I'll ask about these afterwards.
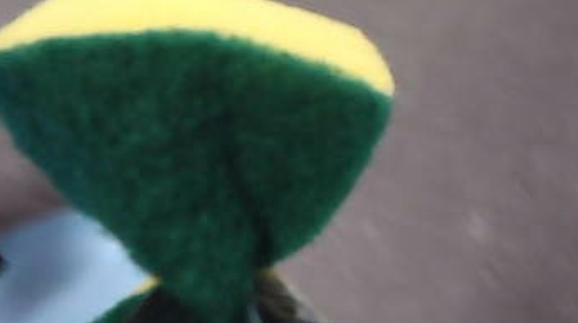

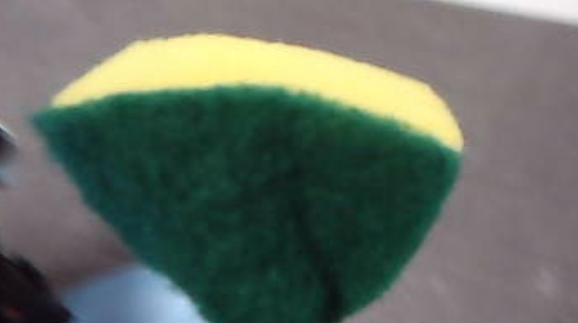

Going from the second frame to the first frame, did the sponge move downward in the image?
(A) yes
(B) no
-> (B)
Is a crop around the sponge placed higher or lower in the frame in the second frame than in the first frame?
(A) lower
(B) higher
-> (A)
